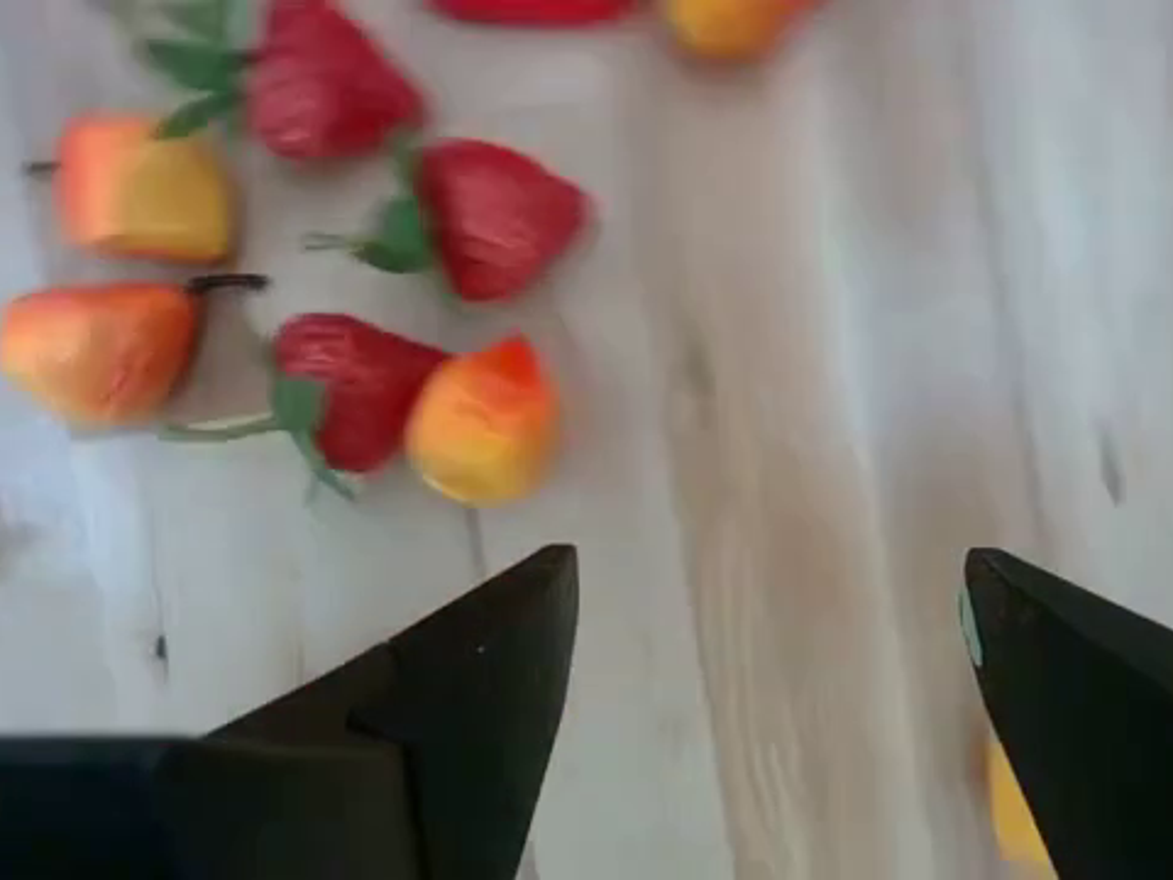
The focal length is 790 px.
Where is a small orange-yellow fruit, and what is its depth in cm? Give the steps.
Position in the image: (482, 429)
Opposite edges: (410, 455), (559, 401)
Apparent size = √((559 − 410)² + (455 − 401)²) = 158 px
Actual size ≈ 3.0 cm
Depth = focal length × actual size / apparent size = 790 × 3.0 / 158 = 15.0 cm
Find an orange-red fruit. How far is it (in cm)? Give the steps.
Position in the image: (96, 341)
Opposite edges: (97, 284), (97, 426)
Apparent size = 426 − 284 = 142 px
Actual size ≈ 2.8 cm
Depth = focal length × actual size / apparent size = 790 × 2.8 / 142 = 15.6 cm
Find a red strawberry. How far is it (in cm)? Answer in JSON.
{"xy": [350, 377], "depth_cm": 14.7}
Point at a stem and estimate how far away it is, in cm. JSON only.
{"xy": [233, 279], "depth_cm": 17.3}
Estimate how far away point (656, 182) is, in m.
0.172
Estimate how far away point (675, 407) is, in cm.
17.3
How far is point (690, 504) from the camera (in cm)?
17.3
